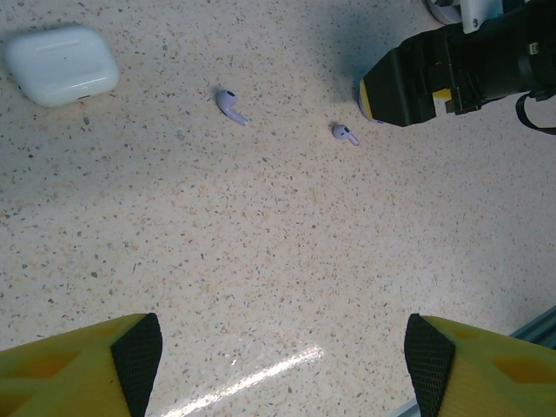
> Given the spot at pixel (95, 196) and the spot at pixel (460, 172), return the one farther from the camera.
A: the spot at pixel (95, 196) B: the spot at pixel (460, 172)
B
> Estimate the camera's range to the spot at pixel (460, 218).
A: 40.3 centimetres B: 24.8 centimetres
A
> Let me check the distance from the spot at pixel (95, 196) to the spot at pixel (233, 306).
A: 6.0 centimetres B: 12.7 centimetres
B
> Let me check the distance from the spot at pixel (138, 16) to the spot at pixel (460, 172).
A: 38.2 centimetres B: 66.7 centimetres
A
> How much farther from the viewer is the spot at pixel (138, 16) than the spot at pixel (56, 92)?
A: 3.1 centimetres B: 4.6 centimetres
B
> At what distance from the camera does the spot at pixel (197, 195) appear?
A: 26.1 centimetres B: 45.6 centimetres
A
